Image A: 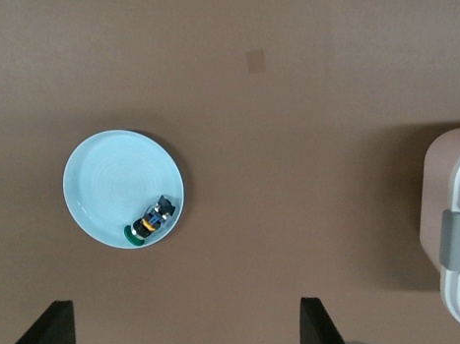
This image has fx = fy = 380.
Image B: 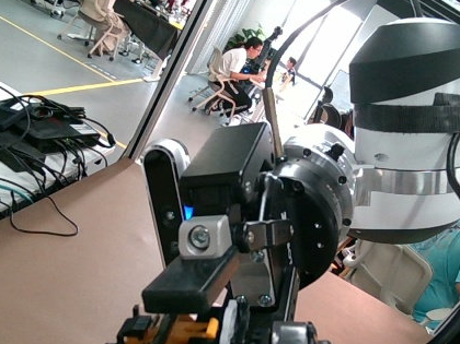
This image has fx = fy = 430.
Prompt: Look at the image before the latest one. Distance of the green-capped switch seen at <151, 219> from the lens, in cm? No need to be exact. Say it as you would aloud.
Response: Fifty-five centimetres

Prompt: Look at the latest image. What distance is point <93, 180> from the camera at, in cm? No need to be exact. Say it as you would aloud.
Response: One hundred sixteen centimetres

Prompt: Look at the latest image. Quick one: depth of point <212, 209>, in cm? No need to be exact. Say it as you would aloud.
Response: Seventeen centimetres

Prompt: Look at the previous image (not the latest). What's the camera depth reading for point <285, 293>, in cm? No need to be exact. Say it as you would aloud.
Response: Sixty centimetres

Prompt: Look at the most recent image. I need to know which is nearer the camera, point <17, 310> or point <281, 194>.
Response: Point <281, 194>

